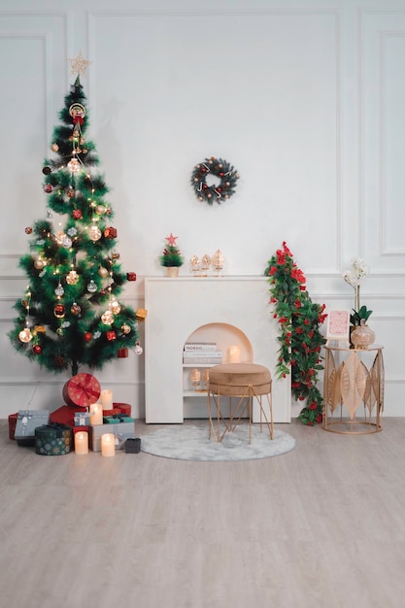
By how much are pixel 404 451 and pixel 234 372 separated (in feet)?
3.85

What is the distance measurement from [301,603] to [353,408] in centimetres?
275

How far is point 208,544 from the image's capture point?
125 inches

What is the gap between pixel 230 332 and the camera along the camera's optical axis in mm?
5789

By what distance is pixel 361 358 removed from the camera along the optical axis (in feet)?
19.2

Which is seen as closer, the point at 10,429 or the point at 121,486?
the point at 121,486

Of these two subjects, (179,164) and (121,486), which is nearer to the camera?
(121,486)

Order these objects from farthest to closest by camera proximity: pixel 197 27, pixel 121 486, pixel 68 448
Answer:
pixel 197 27 → pixel 68 448 → pixel 121 486

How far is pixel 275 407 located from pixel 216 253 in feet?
3.97

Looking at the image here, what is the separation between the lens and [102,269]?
5.23 metres

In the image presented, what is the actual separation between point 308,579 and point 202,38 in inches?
166

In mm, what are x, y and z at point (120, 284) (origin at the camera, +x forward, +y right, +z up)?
(5402, -576, 141)

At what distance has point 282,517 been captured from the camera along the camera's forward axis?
11.6ft

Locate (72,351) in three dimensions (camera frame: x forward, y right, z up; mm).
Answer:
(5371, -913, -331)

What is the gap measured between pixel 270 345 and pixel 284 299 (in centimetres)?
35

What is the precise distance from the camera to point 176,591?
272cm

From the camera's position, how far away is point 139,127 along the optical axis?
5.78 meters

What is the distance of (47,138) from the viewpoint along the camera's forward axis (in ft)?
18.9

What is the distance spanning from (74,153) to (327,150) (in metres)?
1.91

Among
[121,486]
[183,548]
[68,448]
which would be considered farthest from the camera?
[68,448]

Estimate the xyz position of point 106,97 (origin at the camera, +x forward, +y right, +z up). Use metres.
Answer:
(5.77, -0.72, 1.55)

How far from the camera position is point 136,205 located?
5.80 meters
